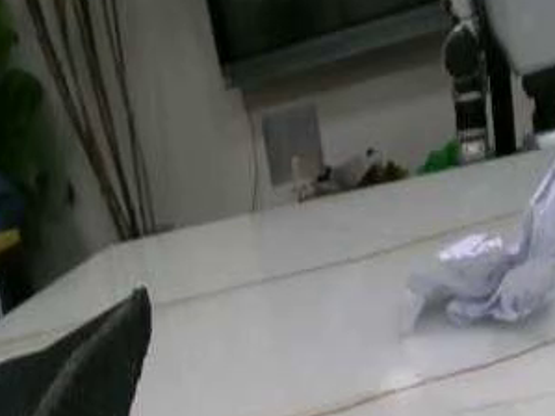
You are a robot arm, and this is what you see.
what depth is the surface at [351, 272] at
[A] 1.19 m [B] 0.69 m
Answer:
[B]
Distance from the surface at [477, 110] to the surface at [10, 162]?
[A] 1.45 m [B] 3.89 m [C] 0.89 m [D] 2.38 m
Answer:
[D]
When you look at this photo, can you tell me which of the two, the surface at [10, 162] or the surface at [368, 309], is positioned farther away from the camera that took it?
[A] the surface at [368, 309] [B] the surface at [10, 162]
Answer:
[B]
